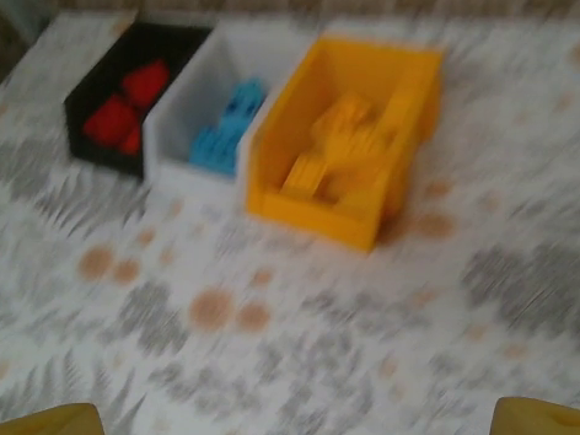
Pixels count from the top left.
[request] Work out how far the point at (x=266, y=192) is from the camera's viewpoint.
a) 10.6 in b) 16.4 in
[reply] b
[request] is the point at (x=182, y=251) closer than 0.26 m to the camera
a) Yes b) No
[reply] b
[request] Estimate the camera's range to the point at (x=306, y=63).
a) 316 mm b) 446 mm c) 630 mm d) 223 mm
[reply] b
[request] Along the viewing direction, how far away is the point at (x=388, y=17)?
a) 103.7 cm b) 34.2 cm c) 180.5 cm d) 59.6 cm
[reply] d
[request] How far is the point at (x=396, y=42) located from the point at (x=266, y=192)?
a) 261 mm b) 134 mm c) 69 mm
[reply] a
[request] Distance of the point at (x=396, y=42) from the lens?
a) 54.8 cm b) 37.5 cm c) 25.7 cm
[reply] a
